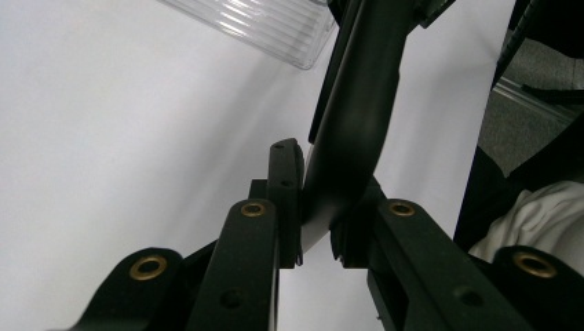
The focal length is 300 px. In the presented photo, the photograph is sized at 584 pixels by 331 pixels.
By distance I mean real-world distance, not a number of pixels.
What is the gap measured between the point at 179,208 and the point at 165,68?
0.406 ft

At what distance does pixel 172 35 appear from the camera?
267mm

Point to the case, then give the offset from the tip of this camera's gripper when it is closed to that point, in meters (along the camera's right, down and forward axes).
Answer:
[358, 104], offset (0.004, -0.015, -0.047)

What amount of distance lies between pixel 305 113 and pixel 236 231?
20.0cm

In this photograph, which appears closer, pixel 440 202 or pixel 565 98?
pixel 440 202

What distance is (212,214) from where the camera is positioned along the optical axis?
0.22 meters

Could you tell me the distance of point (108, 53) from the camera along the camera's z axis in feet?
0.83

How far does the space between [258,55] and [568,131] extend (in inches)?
15.80

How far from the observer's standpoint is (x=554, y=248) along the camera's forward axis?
0.880 feet

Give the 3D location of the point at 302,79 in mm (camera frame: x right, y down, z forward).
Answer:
(9, -78, 269)

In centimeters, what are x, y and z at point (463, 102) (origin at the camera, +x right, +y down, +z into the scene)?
(16.4, -6.0, 28.5)

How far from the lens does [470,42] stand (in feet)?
1.03

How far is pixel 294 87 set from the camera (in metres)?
0.27

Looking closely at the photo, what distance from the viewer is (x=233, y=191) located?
22.7cm

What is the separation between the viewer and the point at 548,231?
28.1cm

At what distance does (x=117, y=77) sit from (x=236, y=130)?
0.11 meters

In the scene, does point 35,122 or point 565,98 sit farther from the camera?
point 565,98

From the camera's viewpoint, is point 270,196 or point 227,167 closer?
point 270,196
